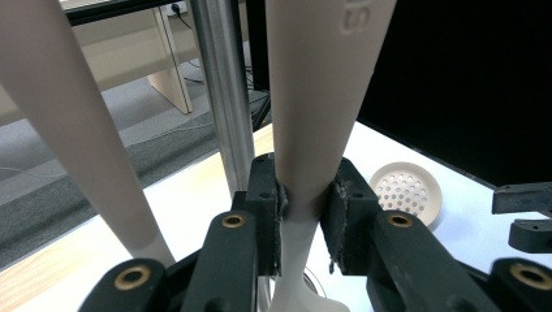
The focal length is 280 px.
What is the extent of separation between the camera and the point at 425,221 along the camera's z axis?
38.5cm

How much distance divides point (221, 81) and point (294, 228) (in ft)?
0.21

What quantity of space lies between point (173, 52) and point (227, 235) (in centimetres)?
155.1

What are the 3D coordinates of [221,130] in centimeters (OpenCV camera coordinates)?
(-2.5, -1.2, 13.4)

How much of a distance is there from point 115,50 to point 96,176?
57.09 inches

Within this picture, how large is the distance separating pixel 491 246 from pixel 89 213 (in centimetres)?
132.4

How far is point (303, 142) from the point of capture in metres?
0.07

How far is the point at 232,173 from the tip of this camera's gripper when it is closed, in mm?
51

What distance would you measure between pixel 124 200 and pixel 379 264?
0.236 ft

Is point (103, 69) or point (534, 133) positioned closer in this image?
point (534, 133)

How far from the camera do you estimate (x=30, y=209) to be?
118.6 cm

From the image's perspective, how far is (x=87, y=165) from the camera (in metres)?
0.06

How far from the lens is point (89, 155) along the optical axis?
6.2 cm

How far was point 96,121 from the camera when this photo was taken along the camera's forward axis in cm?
6.4

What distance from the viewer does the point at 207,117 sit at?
164.5cm

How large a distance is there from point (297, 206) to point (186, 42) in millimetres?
1564

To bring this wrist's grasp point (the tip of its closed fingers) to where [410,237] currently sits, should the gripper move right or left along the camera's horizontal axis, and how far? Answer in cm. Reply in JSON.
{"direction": "right", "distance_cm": 2.1}

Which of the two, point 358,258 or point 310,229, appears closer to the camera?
point 358,258

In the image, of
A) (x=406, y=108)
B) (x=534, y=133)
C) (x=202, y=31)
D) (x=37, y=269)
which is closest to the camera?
(x=202, y=31)

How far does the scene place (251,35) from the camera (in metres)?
1.35

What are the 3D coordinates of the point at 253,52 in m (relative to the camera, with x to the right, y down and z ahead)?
(-0.107, -0.520, 1.421)

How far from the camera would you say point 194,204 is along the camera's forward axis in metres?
0.44

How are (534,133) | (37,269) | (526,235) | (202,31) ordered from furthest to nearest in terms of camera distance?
1. (534,133)
2. (37,269)
3. (526,235)
4. (202,31)

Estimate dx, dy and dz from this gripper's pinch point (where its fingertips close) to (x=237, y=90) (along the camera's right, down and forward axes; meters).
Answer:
(-0.026, -0.034, 0.007)

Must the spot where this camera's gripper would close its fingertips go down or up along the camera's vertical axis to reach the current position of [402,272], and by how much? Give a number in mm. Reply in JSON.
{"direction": "down", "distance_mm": 17}

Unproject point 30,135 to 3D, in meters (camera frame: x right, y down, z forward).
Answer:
(-1.368, -0.111, 1.568)

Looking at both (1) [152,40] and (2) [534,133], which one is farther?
(1) [152,40]
